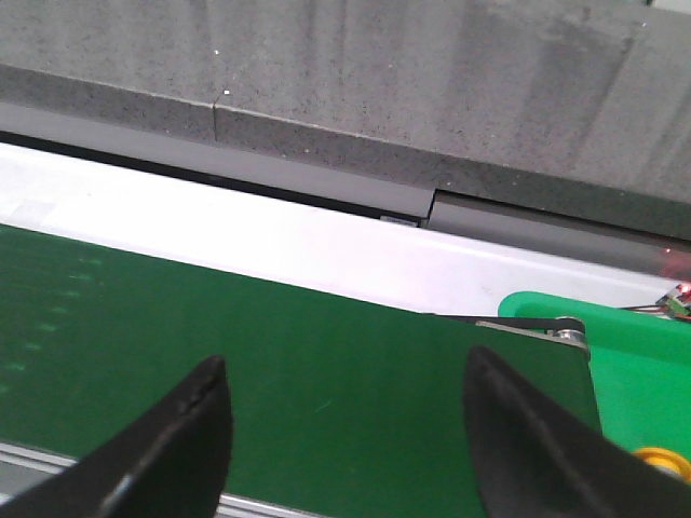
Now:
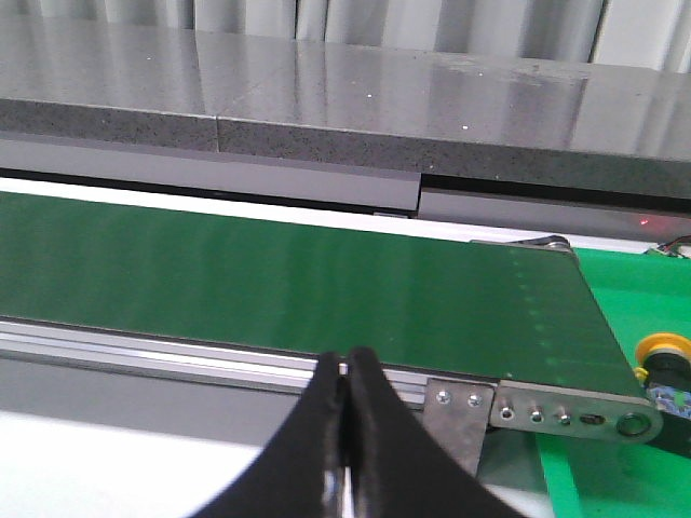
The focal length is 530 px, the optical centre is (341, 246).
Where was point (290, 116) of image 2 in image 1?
[298, 105]
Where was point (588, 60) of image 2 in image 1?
[647, 3]
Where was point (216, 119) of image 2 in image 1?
[213, 107]
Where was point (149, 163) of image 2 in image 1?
[138, 140]
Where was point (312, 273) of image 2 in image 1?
[302, 372]
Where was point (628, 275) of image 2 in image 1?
[640, 340]
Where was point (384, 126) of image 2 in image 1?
[403, 129]
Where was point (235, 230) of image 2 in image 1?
[224, 293]
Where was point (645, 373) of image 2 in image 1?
hidden
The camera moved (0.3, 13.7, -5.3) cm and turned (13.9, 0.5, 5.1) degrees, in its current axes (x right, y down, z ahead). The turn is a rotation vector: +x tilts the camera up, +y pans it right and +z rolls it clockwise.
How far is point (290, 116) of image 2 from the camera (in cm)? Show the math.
Match in image 1: (298, 105)
Lens distortion: small
Corrected for the turn = (298, 105) rotated by (-13.9, -0.5, -5.1) degrees = (288, 241)
Disparity in y = 241 - 116 = 125 px
Pixels from centre = 241 - 246 = -5 px
Depth = (focal length * move down - pixels from centre * move ahead) / disparity = (530 * 13.7 - (-5) * (-5.3)) / 125 = (7261 - 26.5) / 125 = 7234.5 / 125 = 57.9 cm
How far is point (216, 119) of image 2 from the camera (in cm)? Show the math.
Match in image 1: (213, 107)
Lens distortion: small
Corrected for the turn = (213, 107) rotated by (-13.9, -0.5, -5.1) degrees = (206, 250)
Disparity in y = 250 - 119 = 131 px
Pixels from centre = 250 - 246 = 4 px
Depth = (focal length * move down - pixels from centre * move ahead) / disparity = (530 * 13.7 - 4 * (-5.3)) / 131 = (7261 - (-21.2)) / 131 = 7282.2 / 131 = 55.6 cm
